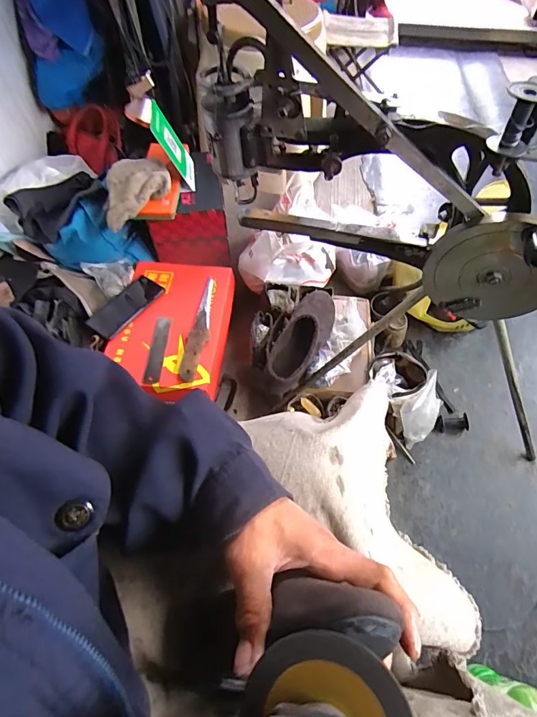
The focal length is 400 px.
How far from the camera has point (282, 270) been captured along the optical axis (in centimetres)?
85.4

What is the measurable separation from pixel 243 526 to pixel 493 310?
425 mm

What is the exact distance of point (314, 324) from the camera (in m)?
0.742

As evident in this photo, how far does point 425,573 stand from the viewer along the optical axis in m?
0.426

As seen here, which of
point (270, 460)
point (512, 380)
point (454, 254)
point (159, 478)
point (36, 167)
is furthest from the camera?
point (36, 167)

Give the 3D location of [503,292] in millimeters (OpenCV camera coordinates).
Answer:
(296, -84, 479)

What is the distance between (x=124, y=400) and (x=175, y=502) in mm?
97

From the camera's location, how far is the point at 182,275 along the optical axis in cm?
84.9

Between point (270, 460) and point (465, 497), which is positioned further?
point (465, 497)

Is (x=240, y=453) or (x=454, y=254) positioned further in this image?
(x=454, y=254)

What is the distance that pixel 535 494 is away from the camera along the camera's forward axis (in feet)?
2.405

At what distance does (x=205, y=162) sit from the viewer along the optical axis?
86.9 centimetres

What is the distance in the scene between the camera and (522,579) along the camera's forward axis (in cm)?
67.1

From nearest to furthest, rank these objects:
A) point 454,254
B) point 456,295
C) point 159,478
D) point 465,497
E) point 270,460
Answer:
point 159,478
point 270,460
point 454,254
point 456,295
point 465,497

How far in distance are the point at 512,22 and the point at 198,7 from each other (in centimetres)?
180.4

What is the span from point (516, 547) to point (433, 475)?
177mm

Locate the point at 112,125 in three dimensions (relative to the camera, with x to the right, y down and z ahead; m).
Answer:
(-0.351, -0.540, 0.942)

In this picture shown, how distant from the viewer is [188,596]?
365 mm

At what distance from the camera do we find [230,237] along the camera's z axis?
1.011m

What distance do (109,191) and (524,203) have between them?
2.350 ft

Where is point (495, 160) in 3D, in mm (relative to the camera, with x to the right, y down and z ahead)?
(224, -195, 371)

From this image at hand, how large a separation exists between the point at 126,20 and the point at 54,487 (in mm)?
913

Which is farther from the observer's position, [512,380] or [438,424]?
[438,424]
